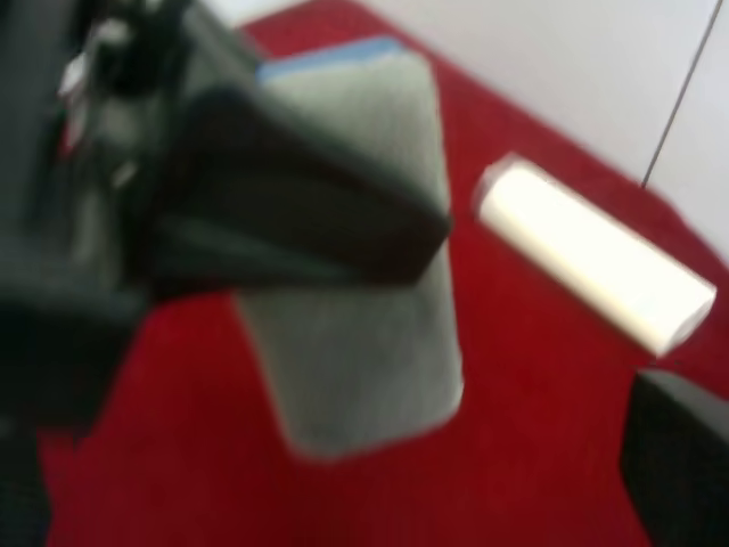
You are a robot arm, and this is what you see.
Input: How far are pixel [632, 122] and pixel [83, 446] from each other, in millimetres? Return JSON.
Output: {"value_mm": 438}
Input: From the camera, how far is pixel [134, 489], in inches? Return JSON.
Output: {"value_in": 15}
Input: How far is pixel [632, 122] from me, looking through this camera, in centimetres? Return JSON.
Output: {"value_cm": 53}
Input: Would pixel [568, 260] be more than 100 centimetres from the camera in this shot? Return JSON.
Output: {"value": false}
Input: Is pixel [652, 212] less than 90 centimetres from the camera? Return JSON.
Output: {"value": true}
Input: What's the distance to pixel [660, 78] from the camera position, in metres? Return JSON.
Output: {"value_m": 0.49}
